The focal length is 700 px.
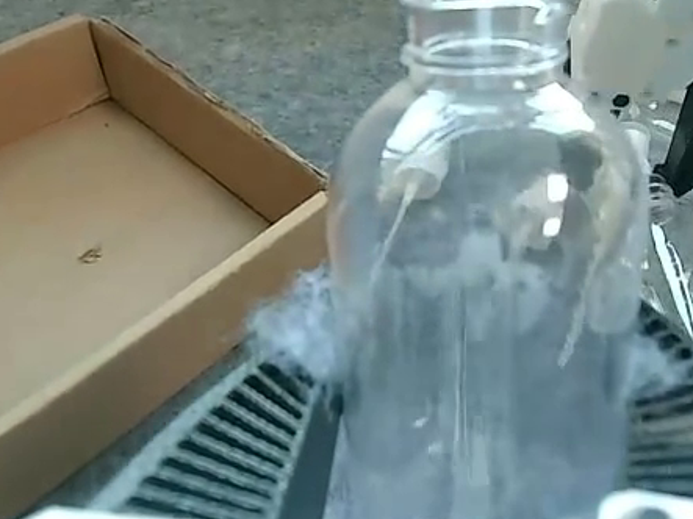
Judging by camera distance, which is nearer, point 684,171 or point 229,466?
point 229,466

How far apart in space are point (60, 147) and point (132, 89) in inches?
1.50

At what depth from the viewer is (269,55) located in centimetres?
35.1

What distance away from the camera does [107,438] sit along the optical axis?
216 millimetres

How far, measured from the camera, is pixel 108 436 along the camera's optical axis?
8.53 inches

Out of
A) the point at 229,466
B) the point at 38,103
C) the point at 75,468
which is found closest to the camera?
the point at 229,466

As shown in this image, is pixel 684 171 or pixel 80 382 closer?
pixel 80 382

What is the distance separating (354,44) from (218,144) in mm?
121

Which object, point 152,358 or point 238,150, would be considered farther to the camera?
point 238,150

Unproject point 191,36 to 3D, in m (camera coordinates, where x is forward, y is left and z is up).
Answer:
(0.360, 0.079, 0.114)

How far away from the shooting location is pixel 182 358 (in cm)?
22.0

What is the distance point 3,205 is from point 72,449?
11.9 cm

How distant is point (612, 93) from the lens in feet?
0.82

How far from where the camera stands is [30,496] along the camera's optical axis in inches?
8.08

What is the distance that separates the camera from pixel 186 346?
218 mm

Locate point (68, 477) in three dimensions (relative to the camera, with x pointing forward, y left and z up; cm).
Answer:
(21.4, 8.0, -6.3)

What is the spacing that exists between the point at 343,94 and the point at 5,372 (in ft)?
0.60

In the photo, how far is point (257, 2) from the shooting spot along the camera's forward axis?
1.256 feet

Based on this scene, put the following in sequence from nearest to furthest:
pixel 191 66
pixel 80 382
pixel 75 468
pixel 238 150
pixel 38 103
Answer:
pixel 80 382 → pixel 75 468 → pixel 238 150 → pixel 38 103 → pixel 191 66

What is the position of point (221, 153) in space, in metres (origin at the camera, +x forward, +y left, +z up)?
(0.274, 0.048, 0.041)

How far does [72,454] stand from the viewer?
0.21 metres

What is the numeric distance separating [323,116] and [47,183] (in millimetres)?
118

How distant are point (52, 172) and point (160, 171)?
0.139ft
